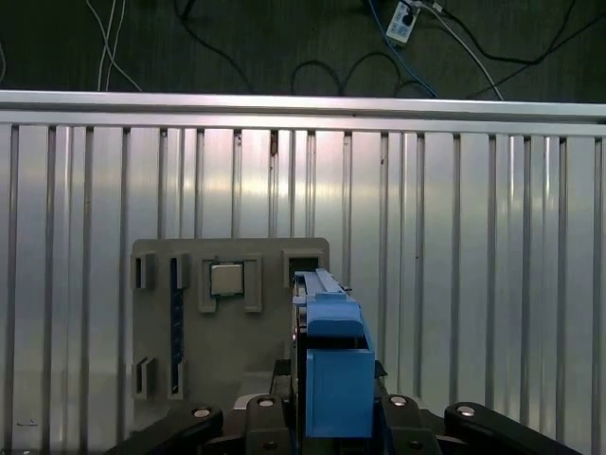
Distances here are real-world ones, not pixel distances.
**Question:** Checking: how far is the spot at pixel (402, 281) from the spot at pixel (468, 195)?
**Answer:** Roughly 118 mm

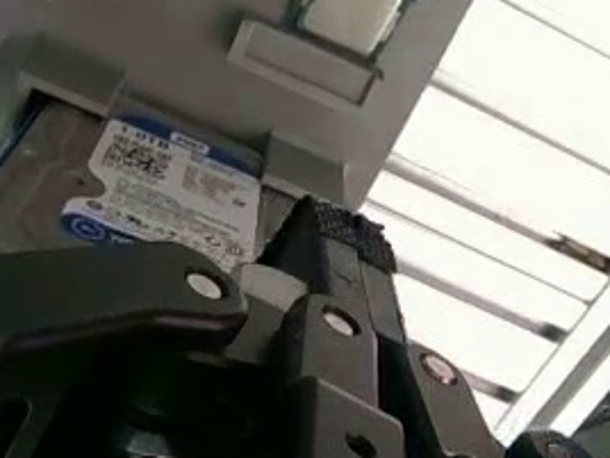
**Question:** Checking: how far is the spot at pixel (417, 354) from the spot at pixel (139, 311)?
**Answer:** Roughly 45 mm

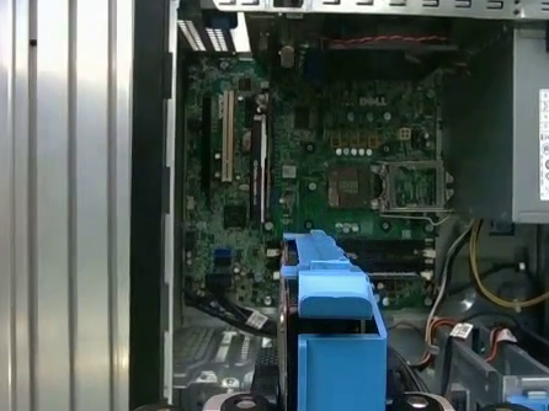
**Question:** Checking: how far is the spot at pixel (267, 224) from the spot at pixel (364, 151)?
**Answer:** Roughly 117 mm

